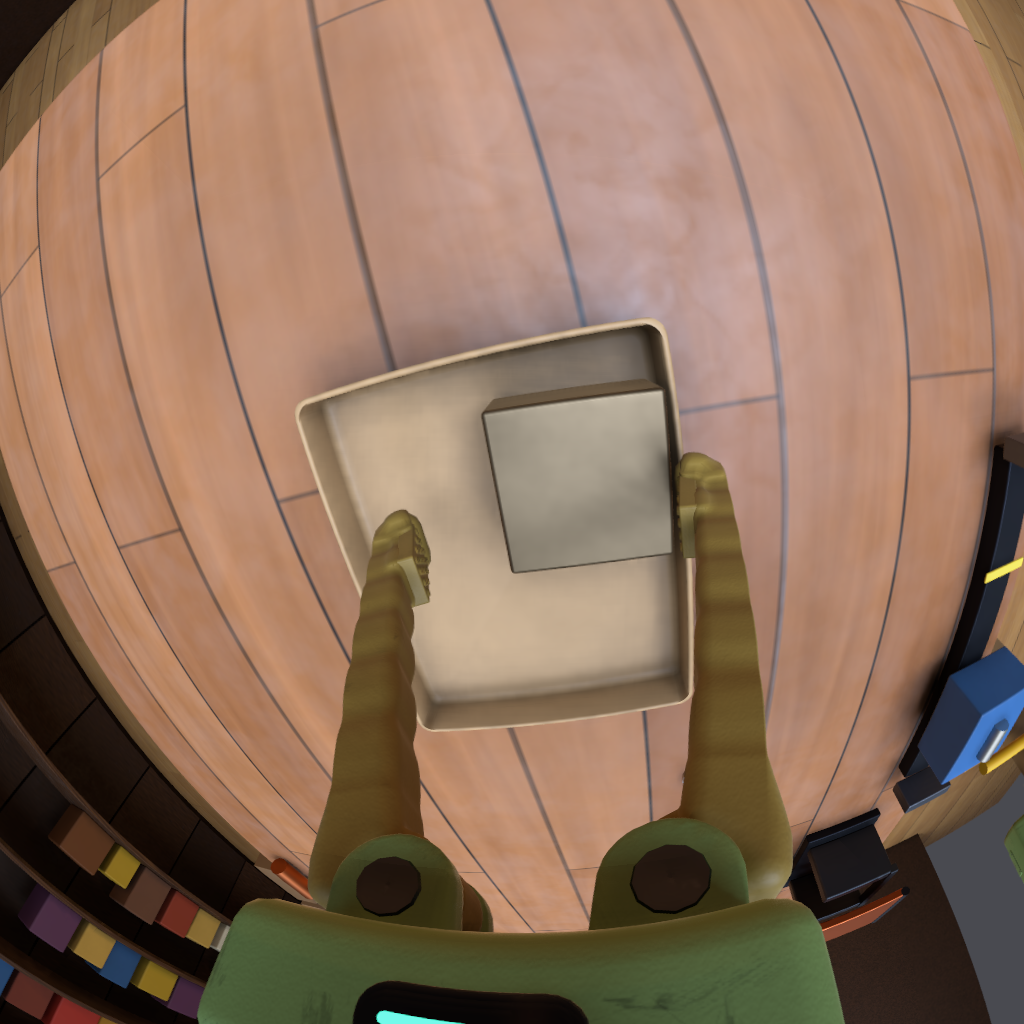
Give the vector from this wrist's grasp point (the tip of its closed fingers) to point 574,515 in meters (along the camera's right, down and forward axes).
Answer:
(0.011, 0.002, 0.007)

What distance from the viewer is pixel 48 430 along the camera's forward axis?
9.02 inches

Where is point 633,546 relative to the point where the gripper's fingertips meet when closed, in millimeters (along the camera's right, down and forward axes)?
(36, 15, 10)

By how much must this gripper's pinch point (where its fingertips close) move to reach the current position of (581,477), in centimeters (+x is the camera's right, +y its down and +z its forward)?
(1.3, -1.3, 0.1)

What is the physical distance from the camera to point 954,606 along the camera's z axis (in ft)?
0.741

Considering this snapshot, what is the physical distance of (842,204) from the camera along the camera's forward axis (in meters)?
0.148

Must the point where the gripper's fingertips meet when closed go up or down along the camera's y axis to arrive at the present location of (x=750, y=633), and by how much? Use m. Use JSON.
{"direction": "down", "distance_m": 0.023}

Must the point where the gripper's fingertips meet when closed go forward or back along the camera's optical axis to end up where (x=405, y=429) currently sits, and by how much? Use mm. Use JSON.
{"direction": "forward", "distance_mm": 35}

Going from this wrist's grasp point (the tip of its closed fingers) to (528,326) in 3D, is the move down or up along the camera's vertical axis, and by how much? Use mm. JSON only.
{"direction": "up", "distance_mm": 81}

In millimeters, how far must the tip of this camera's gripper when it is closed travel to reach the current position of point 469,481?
56

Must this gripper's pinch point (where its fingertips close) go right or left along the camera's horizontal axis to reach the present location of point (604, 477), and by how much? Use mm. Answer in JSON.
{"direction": "right", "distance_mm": 22}

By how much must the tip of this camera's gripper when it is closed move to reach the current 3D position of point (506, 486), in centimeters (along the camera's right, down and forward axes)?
(-1.6, -0.9, 0.4)

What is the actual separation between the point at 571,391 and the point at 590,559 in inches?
2.73

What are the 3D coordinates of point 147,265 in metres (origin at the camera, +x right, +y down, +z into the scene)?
(-0.217, -0.147, 0.182)

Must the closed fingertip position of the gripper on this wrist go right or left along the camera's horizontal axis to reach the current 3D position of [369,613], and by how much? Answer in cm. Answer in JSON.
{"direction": "left", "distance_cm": 5.2}

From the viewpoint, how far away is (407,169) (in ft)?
0.538

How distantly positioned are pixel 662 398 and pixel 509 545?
0.276 feet

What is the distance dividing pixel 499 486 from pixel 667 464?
66mm

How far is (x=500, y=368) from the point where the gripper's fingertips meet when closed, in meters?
0.068

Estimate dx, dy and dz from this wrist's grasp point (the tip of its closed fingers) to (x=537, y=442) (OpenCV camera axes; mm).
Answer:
(-4, -25, -3)
